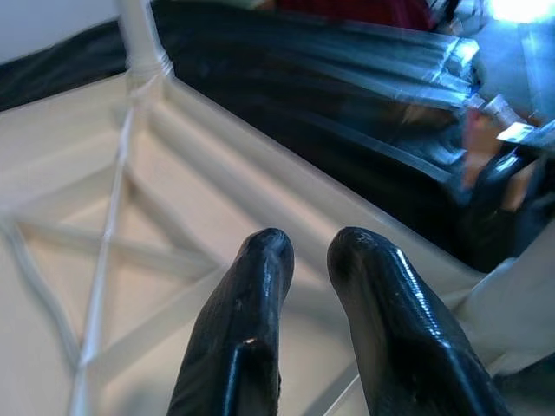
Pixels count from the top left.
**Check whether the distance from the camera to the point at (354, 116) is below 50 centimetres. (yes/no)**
yes

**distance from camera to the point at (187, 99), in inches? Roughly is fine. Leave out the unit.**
14

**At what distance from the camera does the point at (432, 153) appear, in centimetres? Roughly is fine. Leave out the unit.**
33

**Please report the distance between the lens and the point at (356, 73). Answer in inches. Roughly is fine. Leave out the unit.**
18

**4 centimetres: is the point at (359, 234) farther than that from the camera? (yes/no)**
yes

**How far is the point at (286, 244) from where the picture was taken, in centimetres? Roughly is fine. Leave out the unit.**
9

